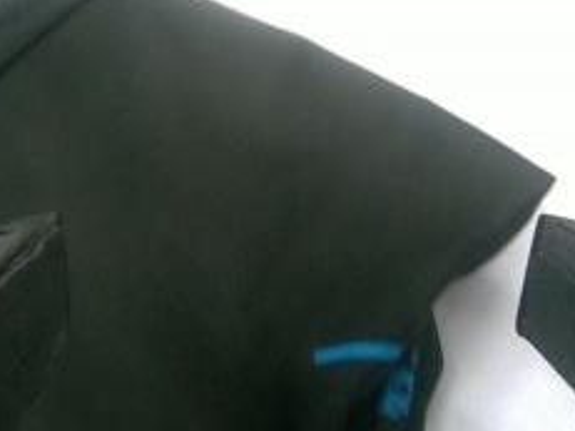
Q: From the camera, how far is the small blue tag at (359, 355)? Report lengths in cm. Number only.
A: 13.7
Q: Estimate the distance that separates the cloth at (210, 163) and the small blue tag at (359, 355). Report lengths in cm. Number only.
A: 7.8
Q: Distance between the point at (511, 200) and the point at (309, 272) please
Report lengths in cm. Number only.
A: 6.3
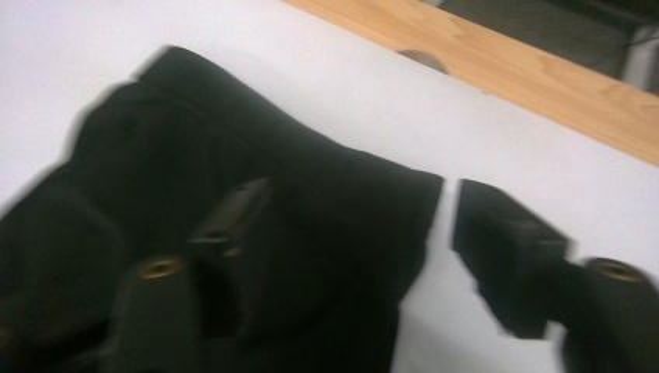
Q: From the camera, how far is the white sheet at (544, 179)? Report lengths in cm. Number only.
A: 19.4
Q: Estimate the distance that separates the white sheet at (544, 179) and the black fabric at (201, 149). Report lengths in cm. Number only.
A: 19.1
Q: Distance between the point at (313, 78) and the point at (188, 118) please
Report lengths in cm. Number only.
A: 8.1
